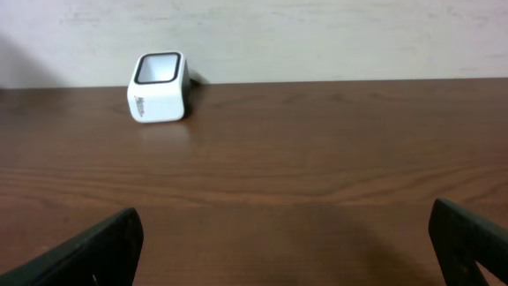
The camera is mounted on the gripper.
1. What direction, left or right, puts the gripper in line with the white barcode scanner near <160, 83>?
left
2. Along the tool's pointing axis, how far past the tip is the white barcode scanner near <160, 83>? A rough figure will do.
~38 centimetres
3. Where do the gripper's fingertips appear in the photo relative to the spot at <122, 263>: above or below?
above
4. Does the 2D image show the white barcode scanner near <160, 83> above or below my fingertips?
above
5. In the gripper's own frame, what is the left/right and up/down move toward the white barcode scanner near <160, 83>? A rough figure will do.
left: 20 centimetres and down: 6 centimetres
